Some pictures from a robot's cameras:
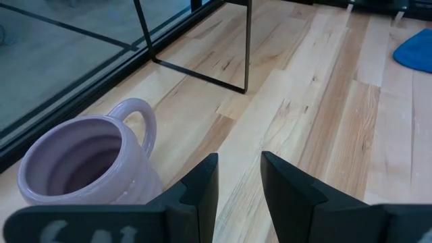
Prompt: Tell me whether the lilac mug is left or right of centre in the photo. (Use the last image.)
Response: left

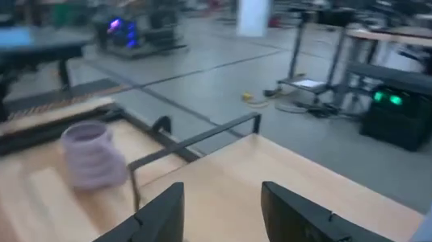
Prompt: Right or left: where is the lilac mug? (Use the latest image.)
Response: left

